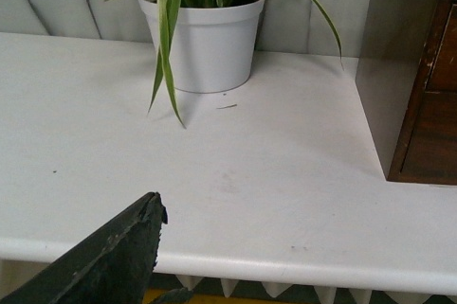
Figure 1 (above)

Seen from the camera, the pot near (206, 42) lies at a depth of 50 centimetres.
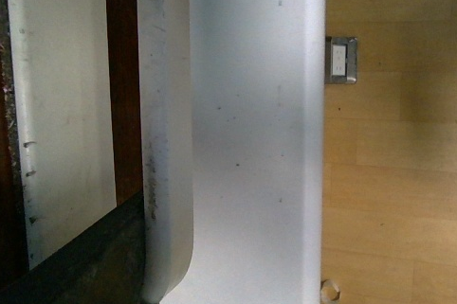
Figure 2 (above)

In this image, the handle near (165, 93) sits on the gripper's left.
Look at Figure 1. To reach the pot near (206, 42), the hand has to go left.
